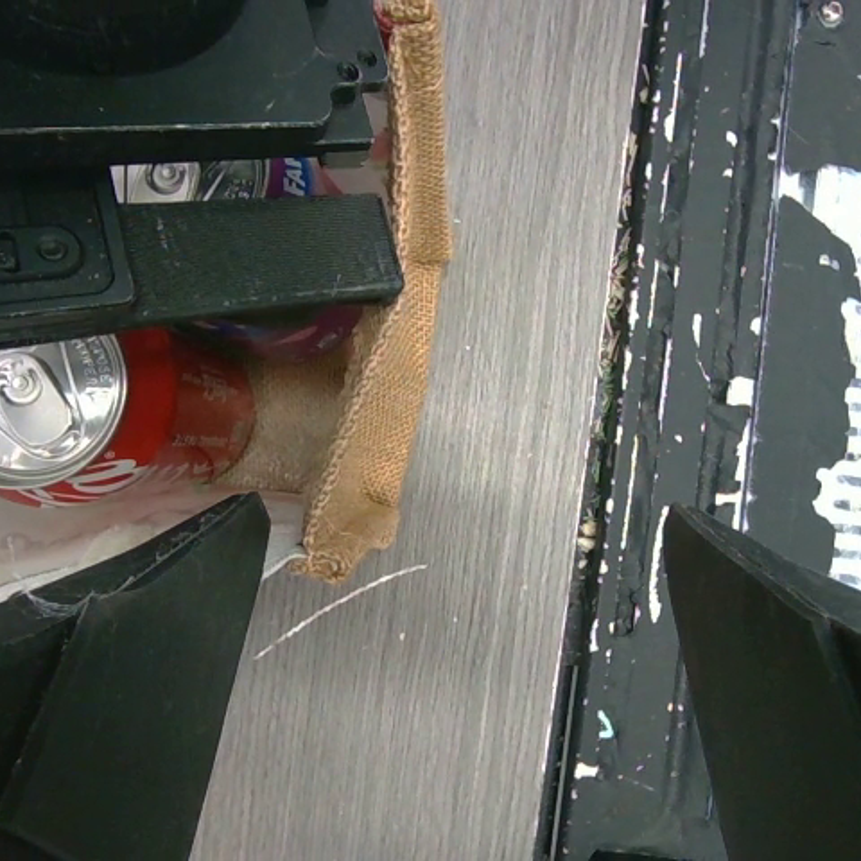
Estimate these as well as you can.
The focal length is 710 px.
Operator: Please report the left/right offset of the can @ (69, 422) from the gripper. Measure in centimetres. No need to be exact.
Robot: Left: 10 cm.
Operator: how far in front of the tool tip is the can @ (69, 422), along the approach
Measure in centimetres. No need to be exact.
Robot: 3 cm.
